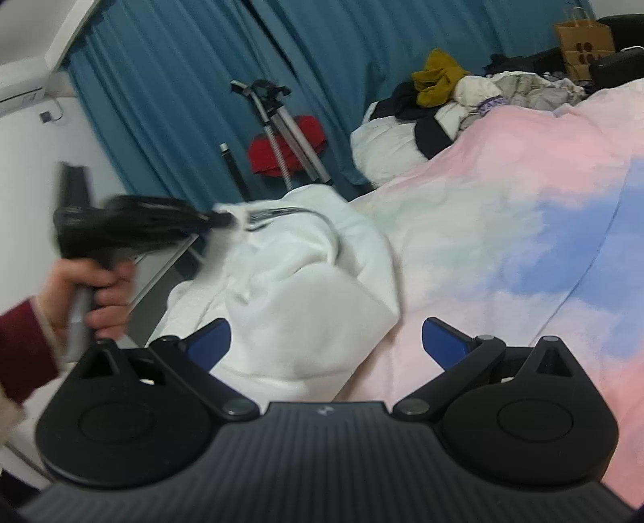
Q: Depth reading at the bedspread at pixel (523, 209)?
A: Roughly 267 mm
Q: Depth reading at the spot at pixel (577, 137)?
A: Roughly 289 mm
Q: Depth reading at the spot at pixel (154, 264)?
A: Roughly 1411 mm
Q: Depth reading at the spot at pixel (424, 73)?
A: Roughly 967 mm
